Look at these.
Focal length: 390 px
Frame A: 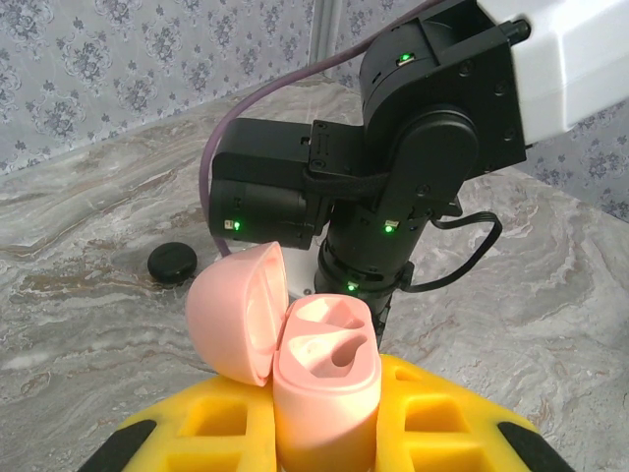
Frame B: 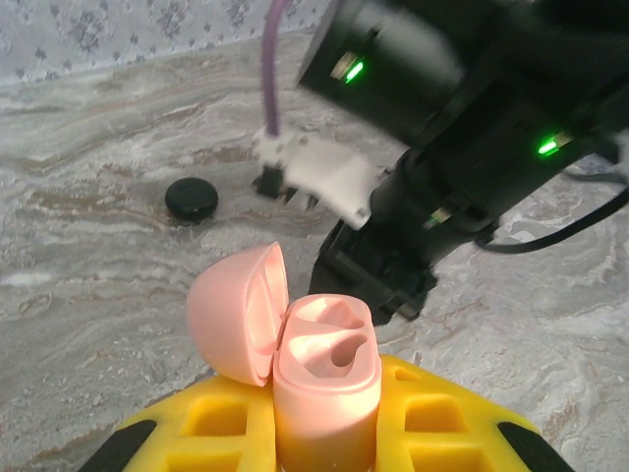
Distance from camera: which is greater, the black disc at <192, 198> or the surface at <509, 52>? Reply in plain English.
The black disc at <192, 198> is the farther one.

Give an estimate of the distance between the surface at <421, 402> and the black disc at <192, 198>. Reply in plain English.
33.5 cm

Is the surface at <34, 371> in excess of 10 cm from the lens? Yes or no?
Yes.

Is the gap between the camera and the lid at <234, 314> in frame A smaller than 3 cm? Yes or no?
No.

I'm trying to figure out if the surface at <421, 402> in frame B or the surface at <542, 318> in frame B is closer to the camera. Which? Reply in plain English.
It looks like the surface at <421, 402> in frame B is nearer.

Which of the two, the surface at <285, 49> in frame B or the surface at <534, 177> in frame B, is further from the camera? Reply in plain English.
The surface at <285, 49> in frame B.

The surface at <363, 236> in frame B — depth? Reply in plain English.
Roughly 21.9 cm.

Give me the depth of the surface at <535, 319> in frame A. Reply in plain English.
Around 42.8 cm.

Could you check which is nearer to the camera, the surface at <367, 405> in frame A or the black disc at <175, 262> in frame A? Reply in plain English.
Going with the surface at <367, 405> in frame A.

